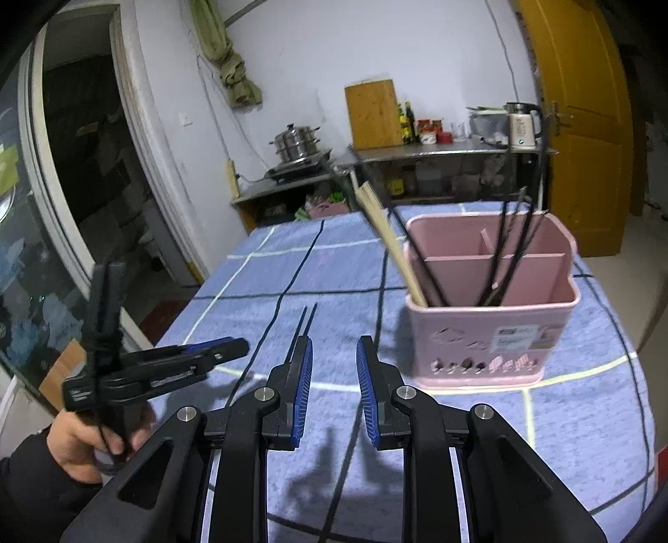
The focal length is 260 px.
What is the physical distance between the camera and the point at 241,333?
14.72 inches

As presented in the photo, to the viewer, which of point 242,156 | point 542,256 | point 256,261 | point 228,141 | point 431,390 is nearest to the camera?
point 542,256

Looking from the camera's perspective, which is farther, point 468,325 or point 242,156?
point 242,156

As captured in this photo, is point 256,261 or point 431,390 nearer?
point 431,390

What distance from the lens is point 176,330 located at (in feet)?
1.40

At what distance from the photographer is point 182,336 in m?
0.41

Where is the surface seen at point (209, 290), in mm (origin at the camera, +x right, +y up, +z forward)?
(-264, -21, 512)

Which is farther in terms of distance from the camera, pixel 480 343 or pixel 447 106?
pixel 447 106

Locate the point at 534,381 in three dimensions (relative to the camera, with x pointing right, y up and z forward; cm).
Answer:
(20.3, -10.0, 18.2)

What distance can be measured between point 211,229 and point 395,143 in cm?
116.8

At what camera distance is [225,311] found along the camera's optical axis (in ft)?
1.42

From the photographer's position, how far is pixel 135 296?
94.41 inches

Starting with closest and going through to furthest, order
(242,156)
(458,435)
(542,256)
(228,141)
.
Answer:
(458,435), (542,256), (228,141), (242,156)

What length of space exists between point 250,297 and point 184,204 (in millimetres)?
1031

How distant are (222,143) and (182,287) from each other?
4.607 feet

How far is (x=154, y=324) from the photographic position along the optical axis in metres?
1.79

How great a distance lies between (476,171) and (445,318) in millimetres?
1529

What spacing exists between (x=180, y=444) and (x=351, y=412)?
0.681 feet

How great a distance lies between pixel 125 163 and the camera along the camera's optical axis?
1.95 m

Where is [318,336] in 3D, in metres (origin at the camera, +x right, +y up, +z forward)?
(-0.017, -0.072, 0.329)

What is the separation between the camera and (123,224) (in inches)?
93.28

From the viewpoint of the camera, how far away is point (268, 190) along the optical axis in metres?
1.32

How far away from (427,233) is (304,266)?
0.962 feet
